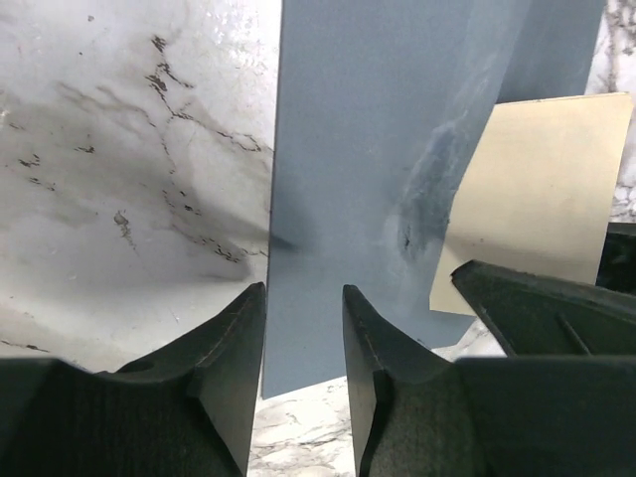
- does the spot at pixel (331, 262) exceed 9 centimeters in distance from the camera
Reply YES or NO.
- YES
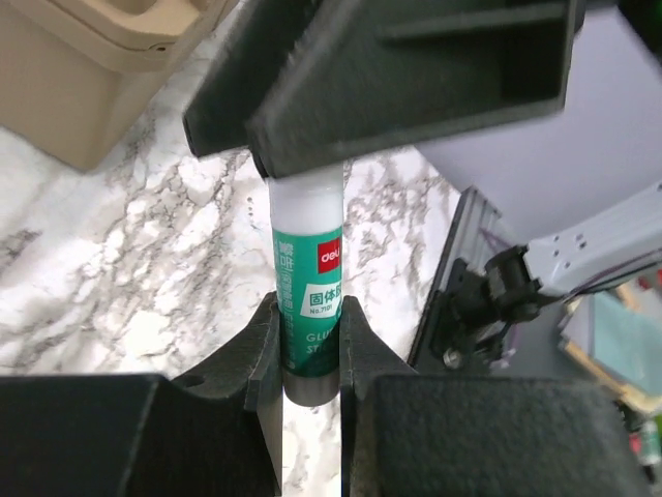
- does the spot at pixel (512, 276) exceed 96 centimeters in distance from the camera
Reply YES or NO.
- NO
